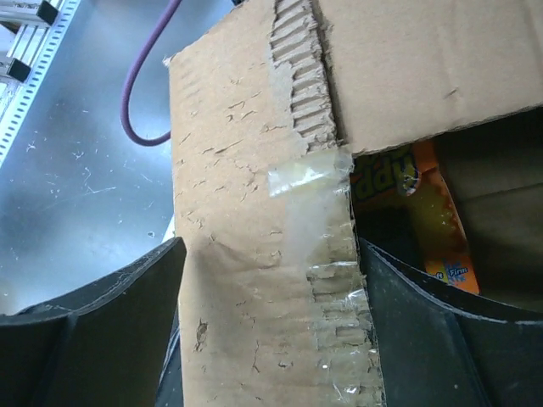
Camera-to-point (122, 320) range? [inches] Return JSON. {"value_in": 3.8}
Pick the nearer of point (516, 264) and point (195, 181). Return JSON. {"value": "point (195, 181)"}
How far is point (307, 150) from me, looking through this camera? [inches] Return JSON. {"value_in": 5.3}
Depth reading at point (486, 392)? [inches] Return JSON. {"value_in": 2.6}
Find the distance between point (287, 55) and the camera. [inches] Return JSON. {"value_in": 5.9}
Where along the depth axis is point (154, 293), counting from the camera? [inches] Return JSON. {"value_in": 4.8}
